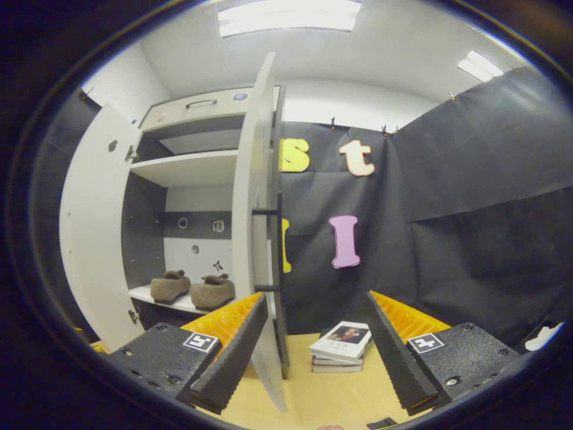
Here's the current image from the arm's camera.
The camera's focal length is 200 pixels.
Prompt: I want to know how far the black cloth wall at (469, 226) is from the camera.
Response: 566mm

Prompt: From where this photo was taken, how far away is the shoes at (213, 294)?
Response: 398mm

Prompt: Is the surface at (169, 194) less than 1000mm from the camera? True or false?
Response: true

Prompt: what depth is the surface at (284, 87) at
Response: 509mm

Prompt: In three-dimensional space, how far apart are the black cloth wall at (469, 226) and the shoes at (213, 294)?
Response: 1028mm

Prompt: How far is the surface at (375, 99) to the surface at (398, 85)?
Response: 574mm

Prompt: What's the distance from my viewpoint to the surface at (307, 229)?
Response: 941mm

